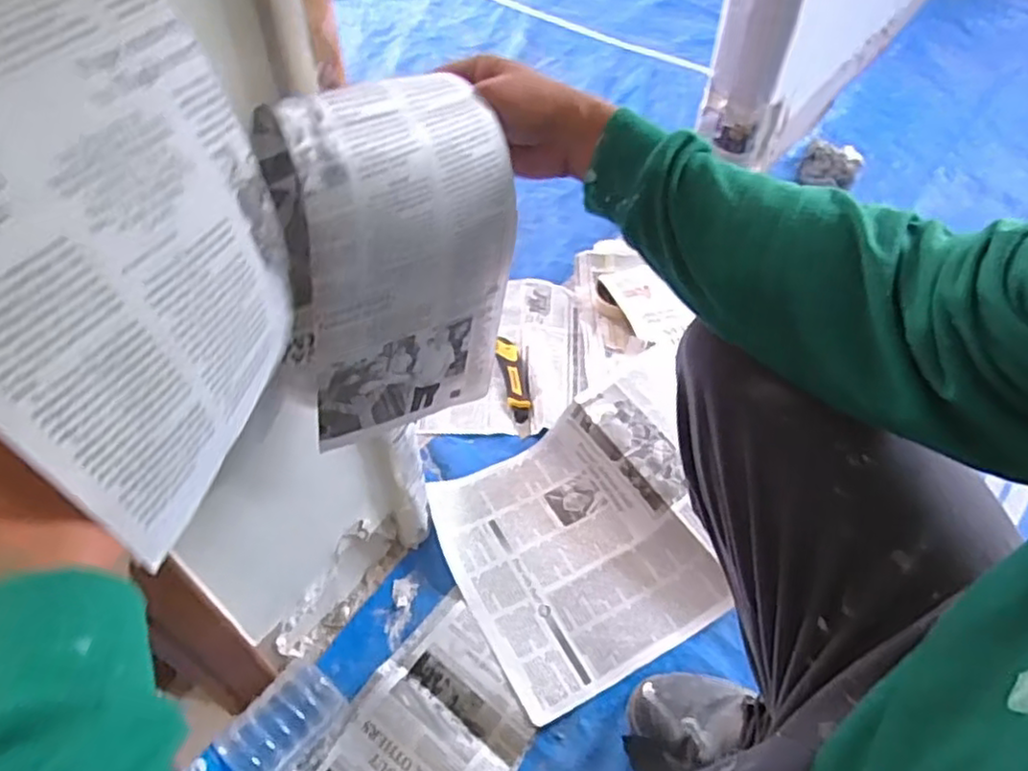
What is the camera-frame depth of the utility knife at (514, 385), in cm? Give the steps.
Edges: (505, 337), (529, 435)
True size parallel to the image plane ≈ 15.1 cm
Apparent size = √((529 - 505)² + (435 - 337)²) = 101 px
Focal length ≈ 690 px
Distance from the camera = focal length × true size / apparent size = 690 × 15.1 / 101 = 103.2 cm
